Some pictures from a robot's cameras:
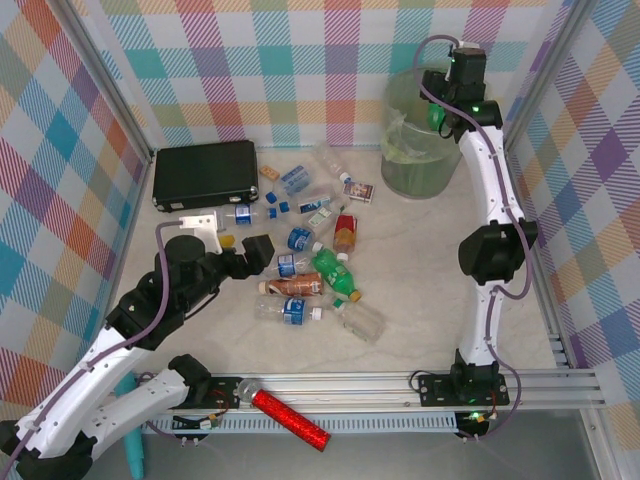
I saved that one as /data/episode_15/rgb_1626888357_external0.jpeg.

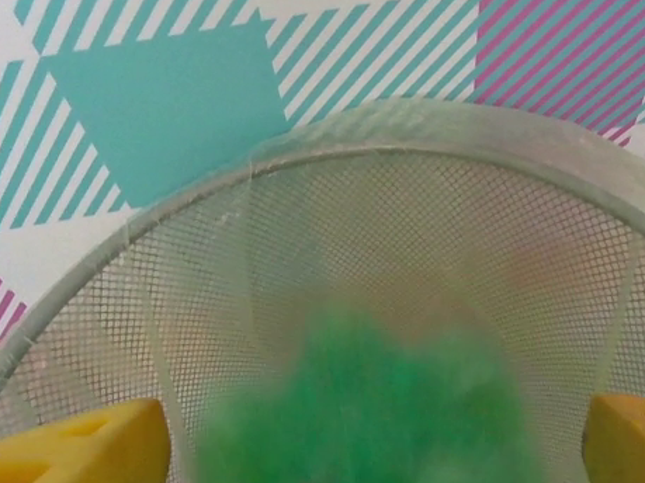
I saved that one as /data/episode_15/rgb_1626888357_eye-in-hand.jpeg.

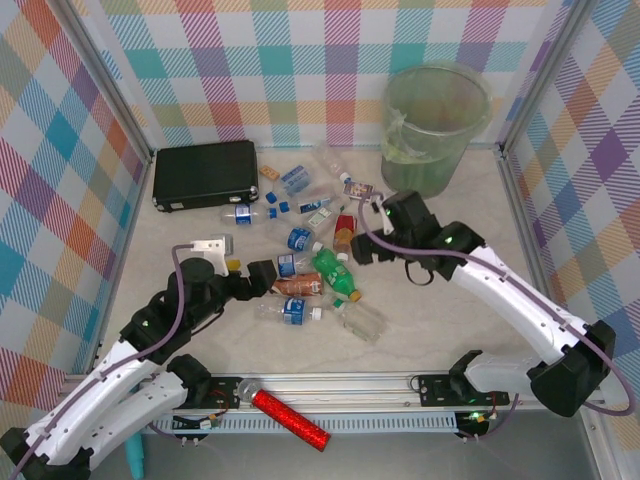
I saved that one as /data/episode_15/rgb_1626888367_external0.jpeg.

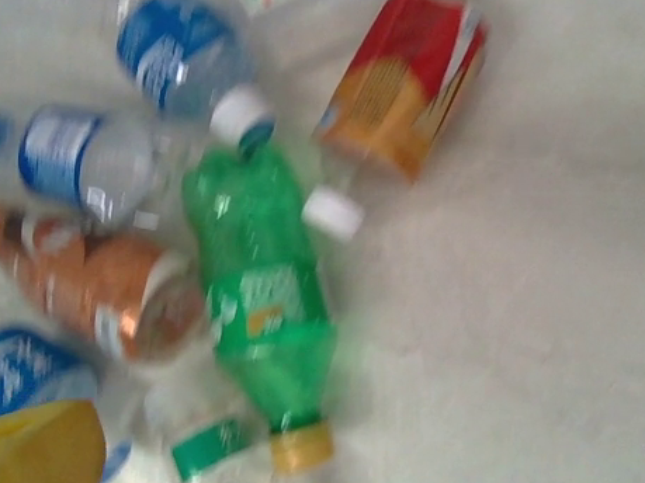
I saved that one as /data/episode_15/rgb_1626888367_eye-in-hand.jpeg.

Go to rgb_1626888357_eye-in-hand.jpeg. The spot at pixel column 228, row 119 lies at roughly 0.250 metres from the camera.
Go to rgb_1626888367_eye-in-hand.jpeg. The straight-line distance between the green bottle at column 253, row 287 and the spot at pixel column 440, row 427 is 0.123 metres.
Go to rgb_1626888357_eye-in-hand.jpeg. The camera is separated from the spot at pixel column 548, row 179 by 0.221 metres.
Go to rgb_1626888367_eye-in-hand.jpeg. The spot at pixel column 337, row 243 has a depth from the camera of 0.309 metres.
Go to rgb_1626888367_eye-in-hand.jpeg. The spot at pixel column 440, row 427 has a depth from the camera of 0.285 metres.
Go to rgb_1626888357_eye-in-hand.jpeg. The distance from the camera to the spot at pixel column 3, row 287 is 0.323 metres.
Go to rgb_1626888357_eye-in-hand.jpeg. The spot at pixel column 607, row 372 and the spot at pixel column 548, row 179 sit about 0.098 metres from each other.
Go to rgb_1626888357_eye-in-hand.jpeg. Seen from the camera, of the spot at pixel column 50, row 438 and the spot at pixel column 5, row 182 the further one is the spot at pixel column 5, row 182.
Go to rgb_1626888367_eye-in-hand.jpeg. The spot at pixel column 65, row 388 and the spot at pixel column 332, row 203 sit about 0.164 metres from each other.
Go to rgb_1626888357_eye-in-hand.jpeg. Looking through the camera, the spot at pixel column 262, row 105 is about 0.245 metres away.
